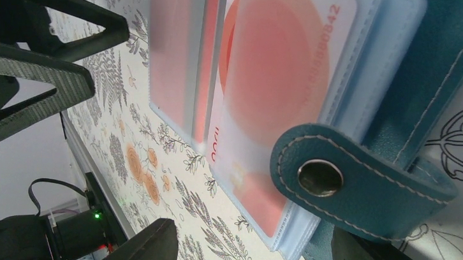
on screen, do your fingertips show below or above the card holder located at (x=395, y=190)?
below
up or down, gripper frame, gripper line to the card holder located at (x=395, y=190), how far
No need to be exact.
4 centimetres up
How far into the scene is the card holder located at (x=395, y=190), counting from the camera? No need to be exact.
roughly 6 centimetres
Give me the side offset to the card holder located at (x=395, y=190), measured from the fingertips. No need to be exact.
3 centimetres right
